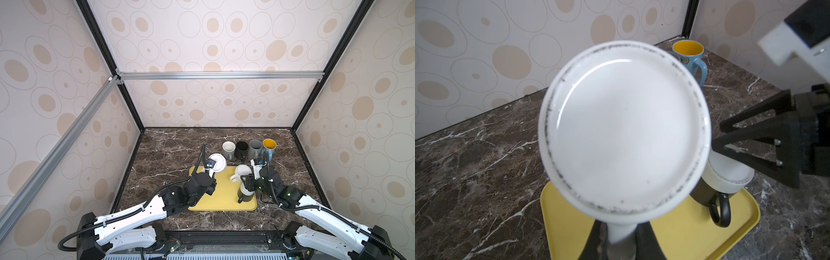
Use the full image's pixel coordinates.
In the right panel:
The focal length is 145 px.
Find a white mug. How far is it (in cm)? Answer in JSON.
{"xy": [624, 128], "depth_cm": 6.5}
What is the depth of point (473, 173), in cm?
37.5
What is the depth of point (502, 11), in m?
0.398
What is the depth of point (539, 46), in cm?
48.9
